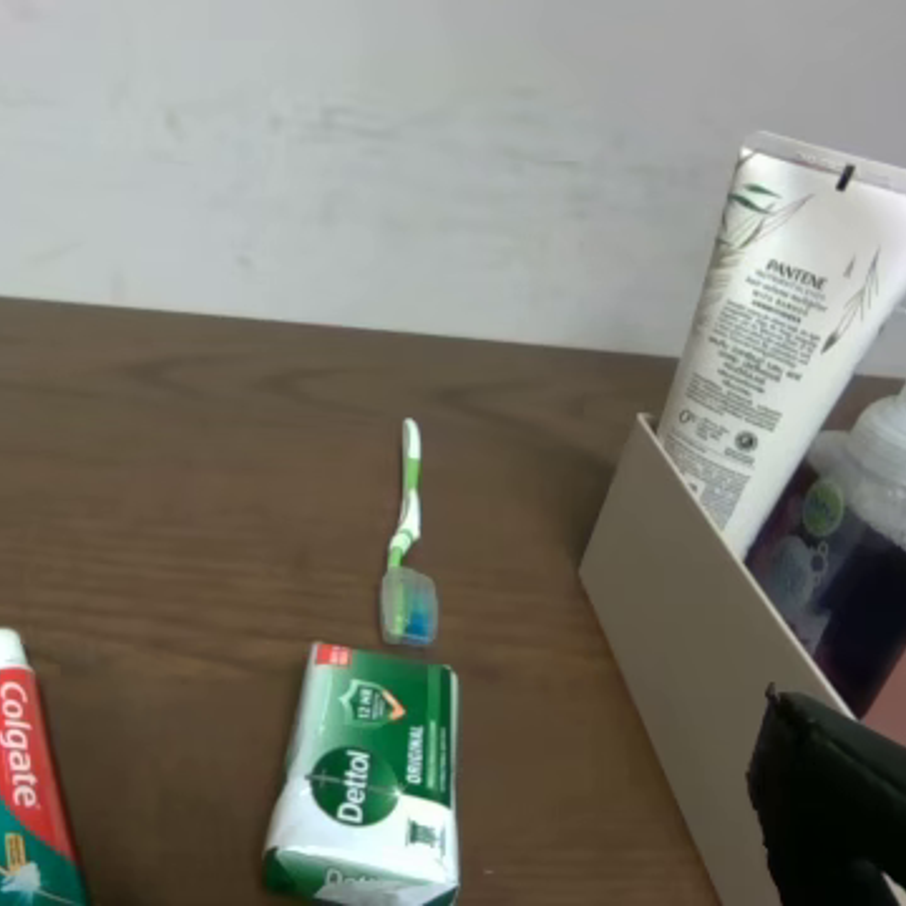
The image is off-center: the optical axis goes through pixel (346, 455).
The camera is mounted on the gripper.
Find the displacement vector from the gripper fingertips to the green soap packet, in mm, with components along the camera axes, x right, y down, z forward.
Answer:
(4, 80, 141)
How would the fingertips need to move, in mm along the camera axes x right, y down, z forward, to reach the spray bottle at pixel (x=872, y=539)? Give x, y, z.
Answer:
(200, -1, 215)
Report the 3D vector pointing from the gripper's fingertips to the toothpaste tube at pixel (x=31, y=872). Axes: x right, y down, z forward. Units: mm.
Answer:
(-89, 83, 132)
